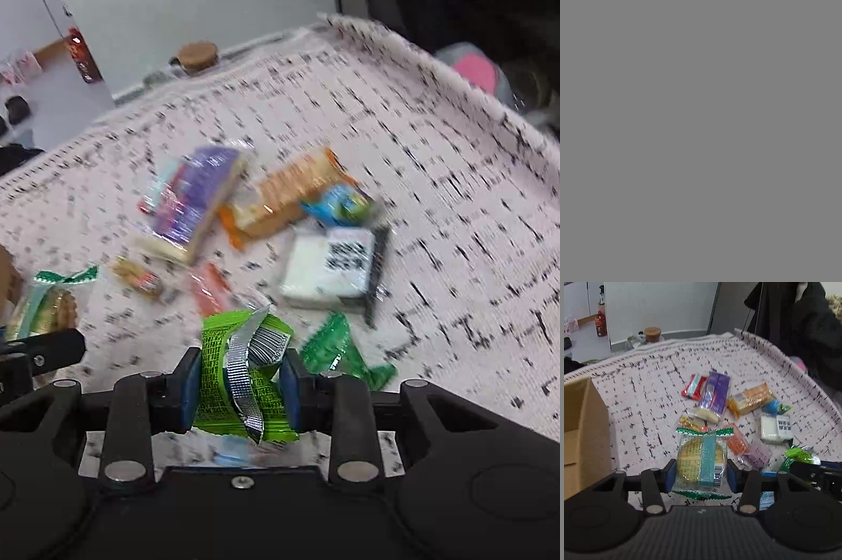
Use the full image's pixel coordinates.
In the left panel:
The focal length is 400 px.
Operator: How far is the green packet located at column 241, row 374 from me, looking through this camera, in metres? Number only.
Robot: 0.123
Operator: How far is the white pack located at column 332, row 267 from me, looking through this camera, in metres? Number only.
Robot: 0.248
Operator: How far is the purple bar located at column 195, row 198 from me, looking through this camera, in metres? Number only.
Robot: 0.302
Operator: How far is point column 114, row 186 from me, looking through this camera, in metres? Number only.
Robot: 0.375
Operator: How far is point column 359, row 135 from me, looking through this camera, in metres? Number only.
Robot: 0.335
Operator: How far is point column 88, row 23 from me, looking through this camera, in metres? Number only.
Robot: 1.013
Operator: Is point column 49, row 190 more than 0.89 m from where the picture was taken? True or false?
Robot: False
